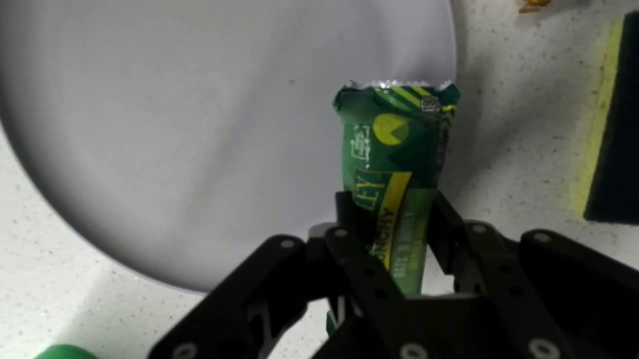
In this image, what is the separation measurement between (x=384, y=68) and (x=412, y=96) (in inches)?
3.06

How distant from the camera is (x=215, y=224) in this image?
23.8 centimetres

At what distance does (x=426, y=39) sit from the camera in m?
0.19

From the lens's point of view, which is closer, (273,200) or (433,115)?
(433,115)

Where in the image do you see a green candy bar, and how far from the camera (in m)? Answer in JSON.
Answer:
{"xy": [389, 180], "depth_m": 0.141}

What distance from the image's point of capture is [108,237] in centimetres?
23.8

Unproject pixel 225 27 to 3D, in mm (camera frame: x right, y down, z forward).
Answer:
(-54, -83, 205)

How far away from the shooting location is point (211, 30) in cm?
20.6

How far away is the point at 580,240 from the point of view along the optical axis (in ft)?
0.74

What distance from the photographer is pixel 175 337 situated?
0.268 feet

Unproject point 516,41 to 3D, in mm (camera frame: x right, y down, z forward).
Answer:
(105, -73, 198)

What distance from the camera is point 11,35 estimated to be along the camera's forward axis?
207mm

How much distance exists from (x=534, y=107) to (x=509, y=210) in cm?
6.3

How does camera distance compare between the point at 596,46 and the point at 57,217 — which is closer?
the point at 596,46

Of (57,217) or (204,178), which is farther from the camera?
(57,217)

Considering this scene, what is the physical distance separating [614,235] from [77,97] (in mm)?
337

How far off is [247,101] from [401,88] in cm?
11.0

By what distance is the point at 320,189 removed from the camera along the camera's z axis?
8.90 inches
